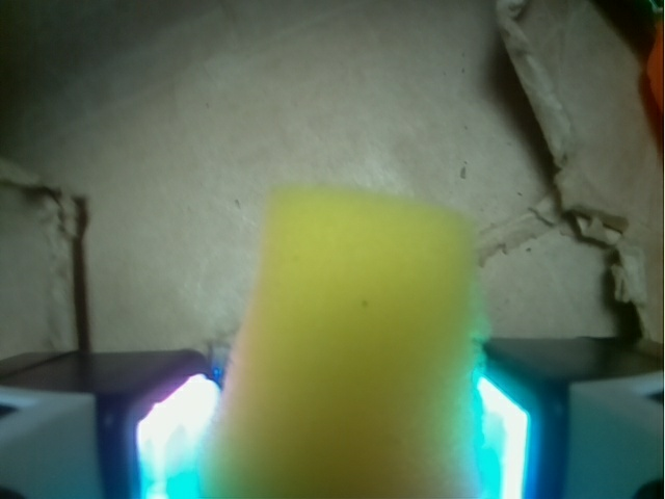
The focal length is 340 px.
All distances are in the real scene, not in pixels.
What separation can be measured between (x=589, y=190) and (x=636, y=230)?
1.3cm

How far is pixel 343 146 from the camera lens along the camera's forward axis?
7.2 centimetres

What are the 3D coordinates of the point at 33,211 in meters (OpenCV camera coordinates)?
(-0.063, -0.010, 0.072)

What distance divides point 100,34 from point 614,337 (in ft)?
0.418

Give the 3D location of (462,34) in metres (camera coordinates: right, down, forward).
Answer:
(0.033, -0.049, 0.074)

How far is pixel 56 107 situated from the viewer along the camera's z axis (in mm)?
76

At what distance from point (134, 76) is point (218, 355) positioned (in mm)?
66

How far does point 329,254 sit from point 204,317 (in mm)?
28

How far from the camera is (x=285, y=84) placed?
75 millimetres

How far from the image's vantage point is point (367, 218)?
0.069 meters

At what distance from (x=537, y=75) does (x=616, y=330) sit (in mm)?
51

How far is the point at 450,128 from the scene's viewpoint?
0.071m

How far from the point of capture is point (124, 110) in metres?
0.076

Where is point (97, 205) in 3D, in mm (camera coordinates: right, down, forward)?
(-48, -11, 73)

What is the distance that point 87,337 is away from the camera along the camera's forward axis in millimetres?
68

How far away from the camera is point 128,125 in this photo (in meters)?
0.076

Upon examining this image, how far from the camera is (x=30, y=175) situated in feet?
0.231

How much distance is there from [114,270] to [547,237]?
8.8 centimetres
